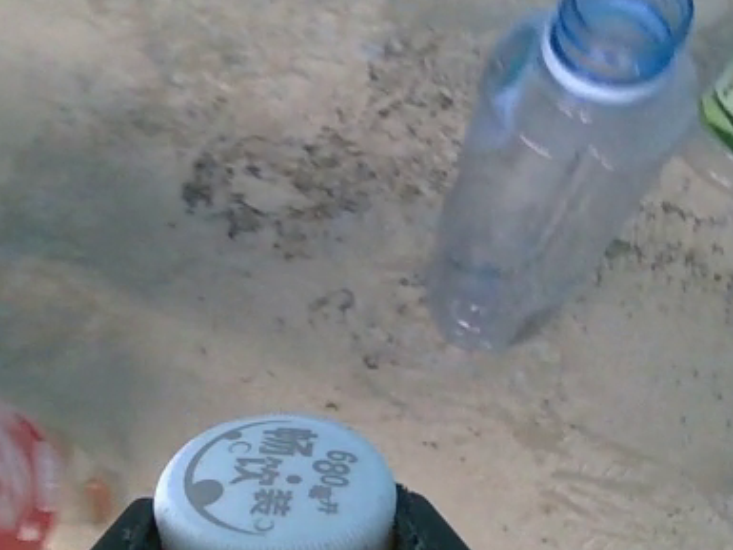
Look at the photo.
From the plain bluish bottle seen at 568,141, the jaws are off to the left as seen in the photo.
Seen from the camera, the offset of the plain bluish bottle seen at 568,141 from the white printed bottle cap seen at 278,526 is 0.075m to the right, 0.064m up and 0.103m forward.
